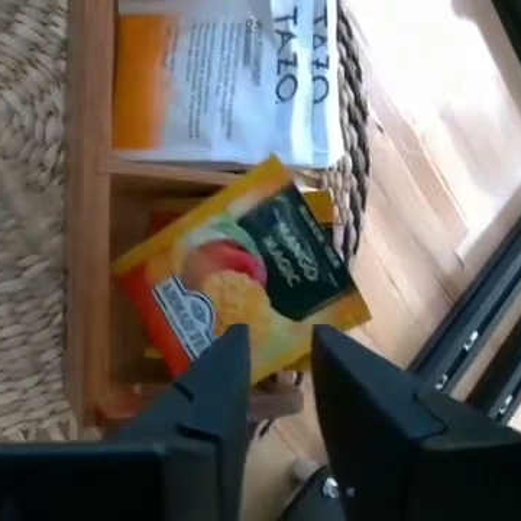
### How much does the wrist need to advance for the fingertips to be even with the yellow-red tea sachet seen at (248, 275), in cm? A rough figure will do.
The yellow-red tea sachet seen at (248, 275) is 5 cm ahead.

